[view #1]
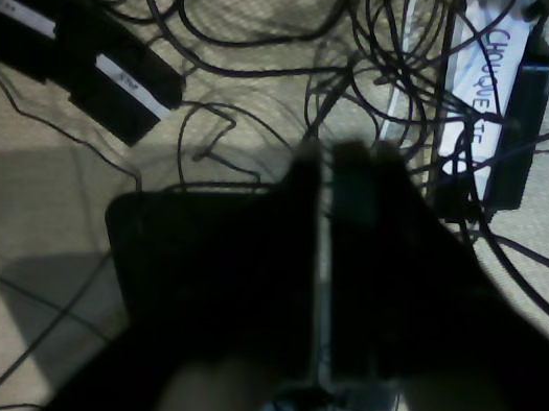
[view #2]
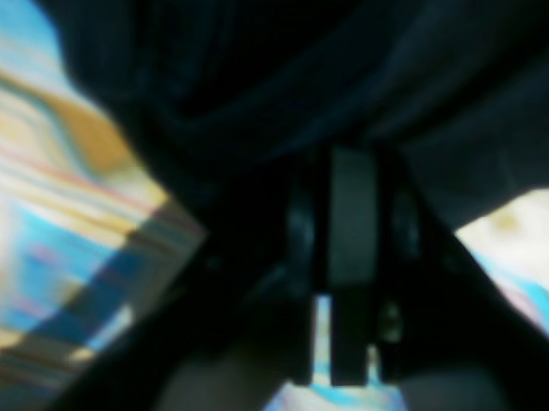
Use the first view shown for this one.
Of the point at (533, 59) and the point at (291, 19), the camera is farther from the point at (291, 19).
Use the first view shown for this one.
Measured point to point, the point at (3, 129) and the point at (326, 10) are 51 cm apart.
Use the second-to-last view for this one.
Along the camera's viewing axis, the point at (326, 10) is 71 cm out.
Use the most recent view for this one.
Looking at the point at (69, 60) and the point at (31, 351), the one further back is the point at (31, 351).
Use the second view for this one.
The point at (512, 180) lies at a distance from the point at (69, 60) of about 9 cm.
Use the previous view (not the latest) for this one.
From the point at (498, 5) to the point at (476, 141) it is 16 cm.
